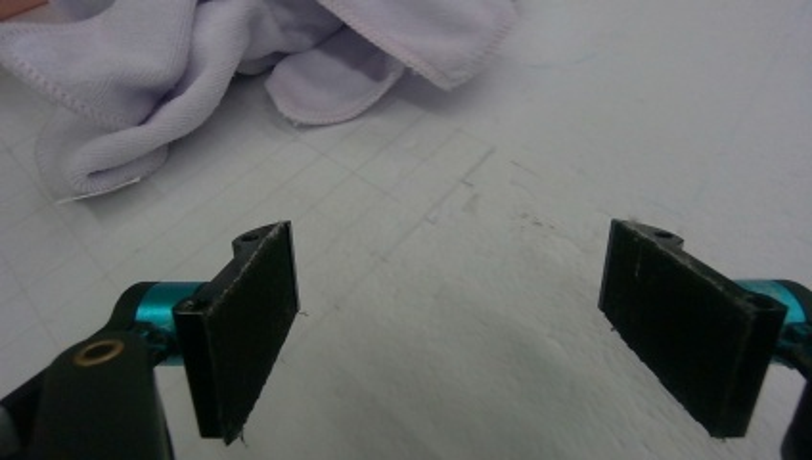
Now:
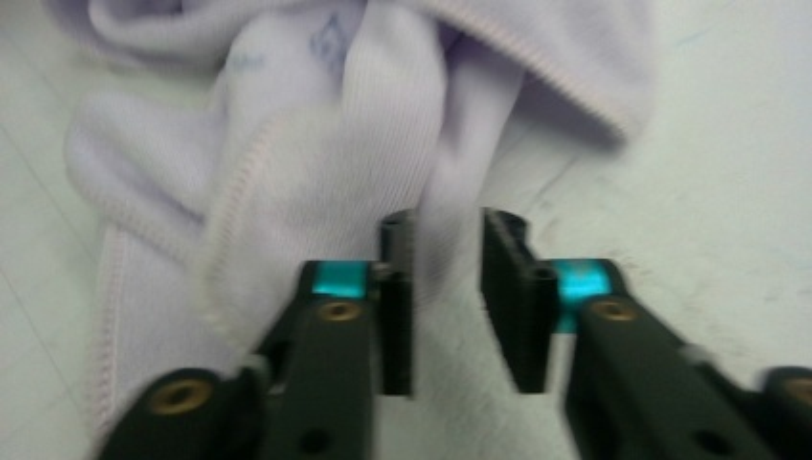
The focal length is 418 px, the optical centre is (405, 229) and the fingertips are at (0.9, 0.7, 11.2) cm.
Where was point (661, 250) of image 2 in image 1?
[564, 210]
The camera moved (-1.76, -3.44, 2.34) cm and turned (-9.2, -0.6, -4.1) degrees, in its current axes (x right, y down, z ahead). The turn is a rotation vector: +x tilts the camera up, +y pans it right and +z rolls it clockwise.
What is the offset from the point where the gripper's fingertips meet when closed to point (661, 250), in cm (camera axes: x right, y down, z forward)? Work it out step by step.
Match in image 1: (564, 210)
Lens distortion: small
With the camera's turn undone = (564, 210) rotated by (9.2, 0.6, 4.1) degrees = (575, 153)
Shift in y = 153 - 250 = -97 px
Pixels from centre = 153 - 229 = -76 px
Depth = (focal length × move down - pixels from centre × move ahead) / shift = (418 × (-3.44) - (-76) × 2.34) / (-97) = (-1437.92 - (-177.84)) / (-97) = -1260.08 / (-97) = 13.0 cm
Right of the camera = (x - centre x) × depth / focal length = (661 - 405) × 13.0 / 418 = 8.0 cm
Down from the camera = (y - centre y) × depth / focal length = (250 - 229) × 13.0 / 418 = 0.7 cm
Offset = (right, down, depth) - fingertips = (8.0, 0.7, 13.0) - (0.9, 0.7, 11.2) = (7.1, 0.0, 1.8) cm
Between the fingers? no
